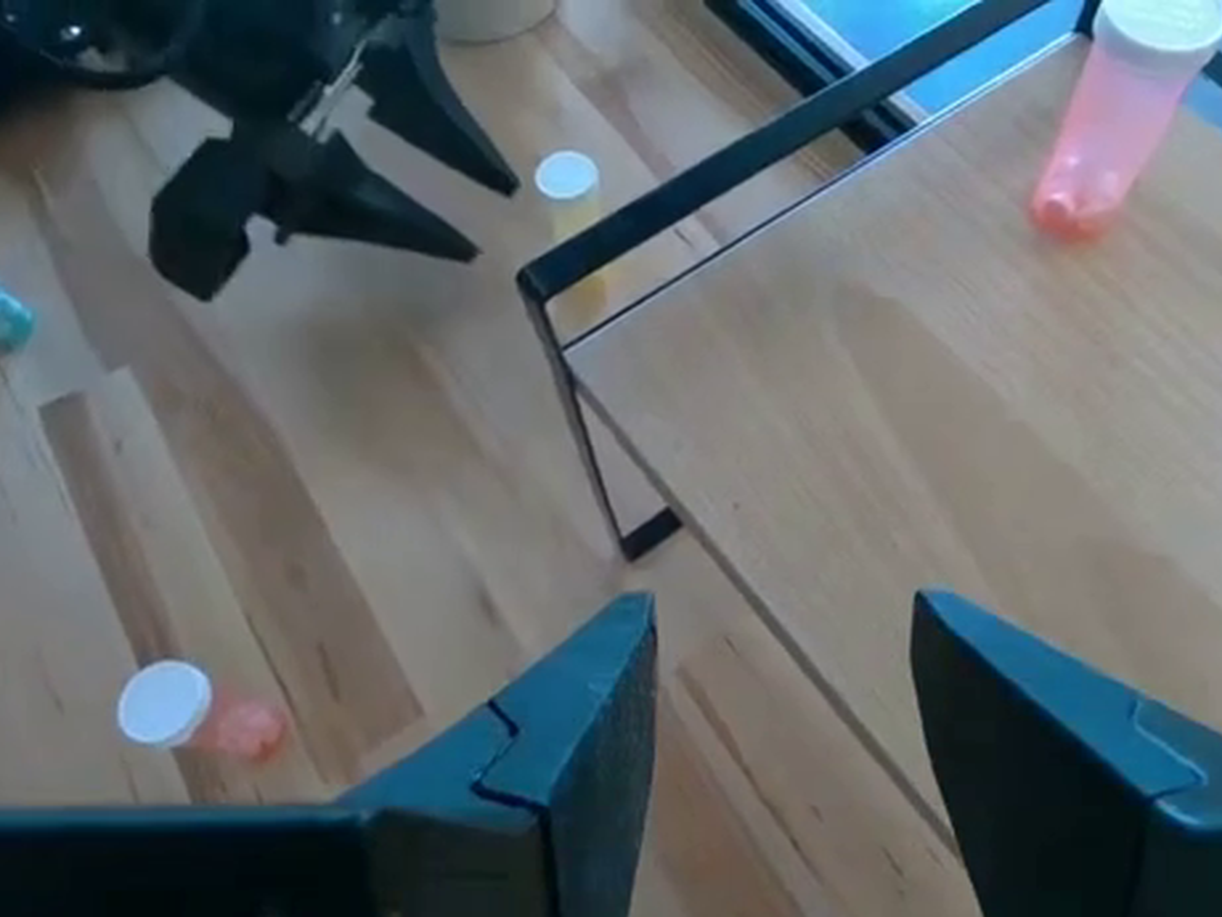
Q: The white cap located at (165, 693): how wide? (Unit: inches) Round it.
A: Approximately 1 inch.
Q: Out of the white cap located at (165, 693) and the red-pink bottle located at (1138, 109), which is closer in?
A: The red-pink bottle.
